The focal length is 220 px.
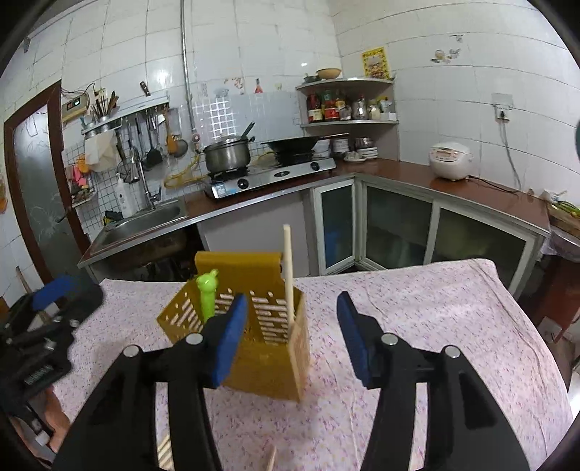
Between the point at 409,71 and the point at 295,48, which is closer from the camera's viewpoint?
the point at 409,71

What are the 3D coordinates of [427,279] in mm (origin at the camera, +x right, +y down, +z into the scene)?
(271, 82, 378)

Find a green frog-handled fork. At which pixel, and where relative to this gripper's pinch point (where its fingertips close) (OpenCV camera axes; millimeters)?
(207, 295), offset (-80, 19, 68)

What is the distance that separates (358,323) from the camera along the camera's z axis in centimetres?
8.8

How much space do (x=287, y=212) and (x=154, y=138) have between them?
36.63 inches

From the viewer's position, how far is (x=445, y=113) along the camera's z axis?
1.03 m

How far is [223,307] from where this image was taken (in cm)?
27.3

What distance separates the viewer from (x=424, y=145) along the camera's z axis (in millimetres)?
1286

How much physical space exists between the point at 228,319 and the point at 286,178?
1.08m

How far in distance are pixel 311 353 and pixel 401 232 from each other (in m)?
1.07

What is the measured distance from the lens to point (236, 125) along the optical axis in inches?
53.80

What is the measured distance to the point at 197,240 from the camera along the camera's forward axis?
1047mm

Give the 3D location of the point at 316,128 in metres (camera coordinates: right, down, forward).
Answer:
(0.203, -0.879, 1.626)

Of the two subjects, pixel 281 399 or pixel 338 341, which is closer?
pixel 281 399

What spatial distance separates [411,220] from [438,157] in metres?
0.38

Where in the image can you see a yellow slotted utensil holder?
(268, 366)

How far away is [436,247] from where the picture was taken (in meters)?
0.94

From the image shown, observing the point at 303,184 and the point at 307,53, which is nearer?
the point at 303,184

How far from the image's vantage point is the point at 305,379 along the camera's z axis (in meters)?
0.24
